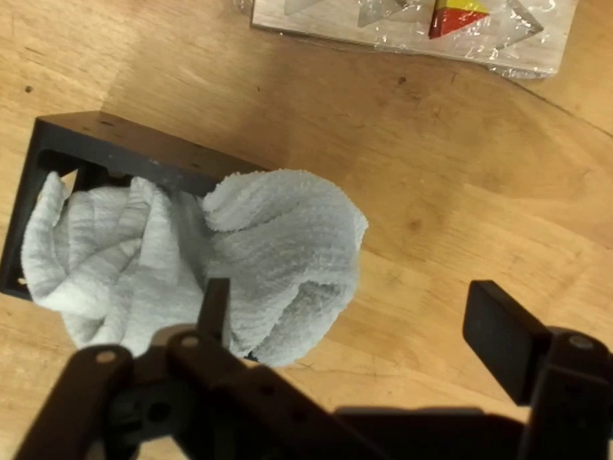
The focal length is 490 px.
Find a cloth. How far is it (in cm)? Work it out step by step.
Location: (257, 260)
Edges: (21, 246), (358, 274)
Size in pixels = √((358 - 21)² + (274 - 246)²) = 338 px
Real size ≈ 14.4 cm
Distance = focal length × real size / size in pixels = 490 × 14.4 / 338 = 20.9 cm
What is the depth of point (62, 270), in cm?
21.1
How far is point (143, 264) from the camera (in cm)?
20.6
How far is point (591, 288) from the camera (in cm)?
40.4
